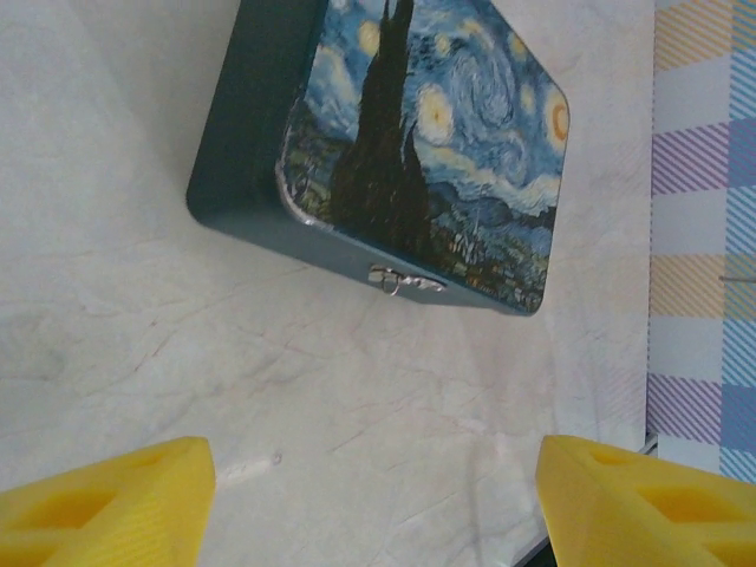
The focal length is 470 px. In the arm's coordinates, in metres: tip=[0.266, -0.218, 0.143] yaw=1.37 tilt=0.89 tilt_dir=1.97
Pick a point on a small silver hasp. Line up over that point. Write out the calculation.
Small silver hasp: at (402, 281)
Going straight down, the gripper lands at: (143, 377)
Error right in the image ≈ 0.090 m
Error up in the image ≈ 0.037 m
Image right, in the arm's axes = (cos(yaw), sin(yaw)) = (cos(1.37), sin(1.37)) = (0.199, 0.980)
Image up, in the arm's axes = (-sin(yaw), cos(yaw)) = (-0.980, 0.199)
Move = error right · image right + error up · image up = 0.090 · (0.199, 0.980) + 0.037 · (-0.980, 0.199) = (-0.018, 0.096) m
Goal = tip + move = (0.266, -0.218) + (-0.018, 0.096) = (0.248, -0.122) m
Length of the move = √((-0.018)² + 0.096²) = 0.098 m
Lined up to begin with (within 0.02 m)? 0.098 ≥ 0.02, so no
